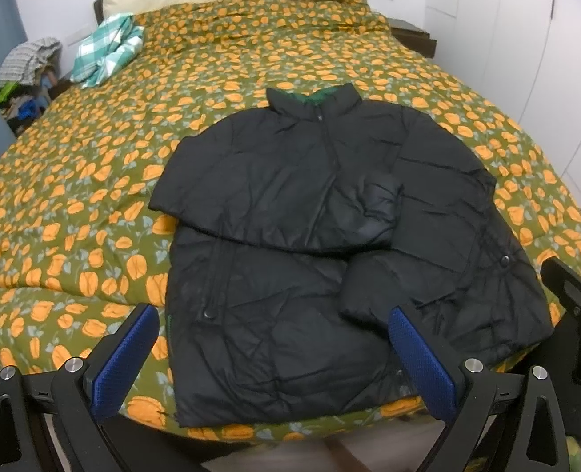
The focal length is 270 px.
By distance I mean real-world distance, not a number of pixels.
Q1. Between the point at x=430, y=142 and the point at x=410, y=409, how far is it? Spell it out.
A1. forty-five centimetres

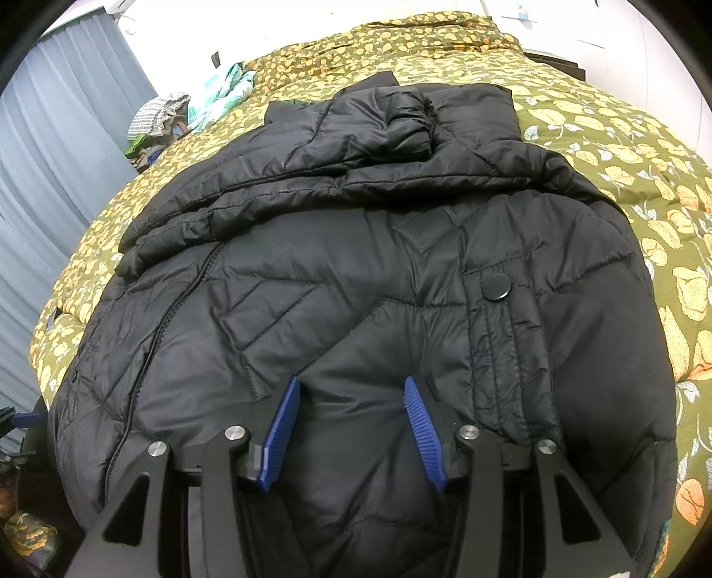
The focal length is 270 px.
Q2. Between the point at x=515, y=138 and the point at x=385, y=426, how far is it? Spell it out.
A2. twenty-two centimetres

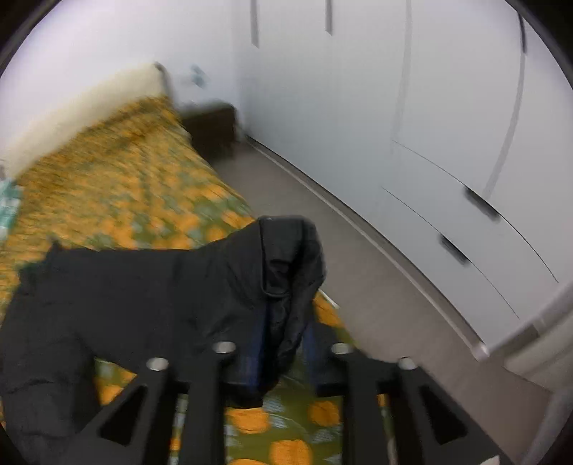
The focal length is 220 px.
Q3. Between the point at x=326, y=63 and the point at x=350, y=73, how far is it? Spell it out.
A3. seventeen centimetres

